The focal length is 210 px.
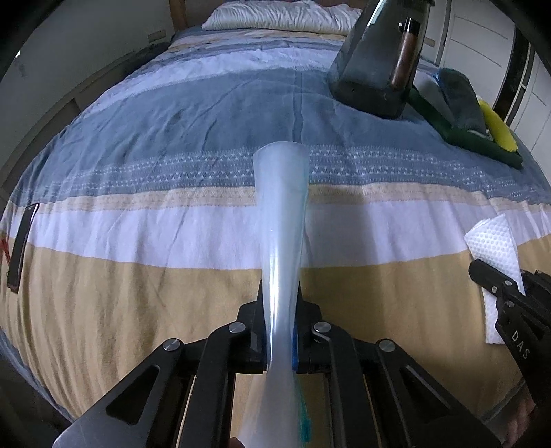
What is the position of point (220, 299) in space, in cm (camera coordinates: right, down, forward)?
(-3.6, 4.2, 13.1)

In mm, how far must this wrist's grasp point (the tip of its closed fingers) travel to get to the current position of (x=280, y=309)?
44

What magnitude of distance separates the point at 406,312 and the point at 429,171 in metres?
0.158

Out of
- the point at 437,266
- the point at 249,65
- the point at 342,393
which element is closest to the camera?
the point at 342,393

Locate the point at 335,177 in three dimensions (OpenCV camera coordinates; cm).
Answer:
(5.2, -5.0, 17.6)

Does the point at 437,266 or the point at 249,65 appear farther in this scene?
the point at 249,65

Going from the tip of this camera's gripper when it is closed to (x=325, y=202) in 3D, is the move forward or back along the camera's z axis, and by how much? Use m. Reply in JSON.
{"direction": "forward", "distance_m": 0.033}

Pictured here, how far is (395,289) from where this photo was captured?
0.419 ft

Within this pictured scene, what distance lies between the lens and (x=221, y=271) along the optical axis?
5.49 inches

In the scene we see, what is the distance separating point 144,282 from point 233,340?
0.356ft

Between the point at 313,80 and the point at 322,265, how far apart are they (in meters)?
0.333

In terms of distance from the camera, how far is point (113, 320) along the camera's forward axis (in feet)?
0.392

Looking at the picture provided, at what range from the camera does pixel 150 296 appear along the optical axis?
13.2cm

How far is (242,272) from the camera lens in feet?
0.453

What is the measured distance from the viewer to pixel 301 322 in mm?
80

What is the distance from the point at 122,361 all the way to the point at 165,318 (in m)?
0.054

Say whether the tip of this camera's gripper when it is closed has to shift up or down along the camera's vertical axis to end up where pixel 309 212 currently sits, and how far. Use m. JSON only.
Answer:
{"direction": "up", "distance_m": 0.052}

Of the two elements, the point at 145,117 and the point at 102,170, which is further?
the point at 145,117

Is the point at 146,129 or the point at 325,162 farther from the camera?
the point at 146,129

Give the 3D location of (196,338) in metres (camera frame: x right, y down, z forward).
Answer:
(-0.051, 0.066, 0.118)

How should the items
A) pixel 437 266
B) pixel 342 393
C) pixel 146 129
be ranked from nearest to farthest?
pixel 342 393 → pixel 437 266 → pixel 146 129

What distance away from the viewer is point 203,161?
194mm

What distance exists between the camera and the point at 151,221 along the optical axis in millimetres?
162

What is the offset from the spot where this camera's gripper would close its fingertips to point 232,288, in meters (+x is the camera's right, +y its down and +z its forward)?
(-0.028, 0.000, 0.003)

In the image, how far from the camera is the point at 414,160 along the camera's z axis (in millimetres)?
189

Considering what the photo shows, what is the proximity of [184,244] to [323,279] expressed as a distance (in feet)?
0.340

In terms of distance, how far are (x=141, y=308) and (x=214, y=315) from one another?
59 millimetres
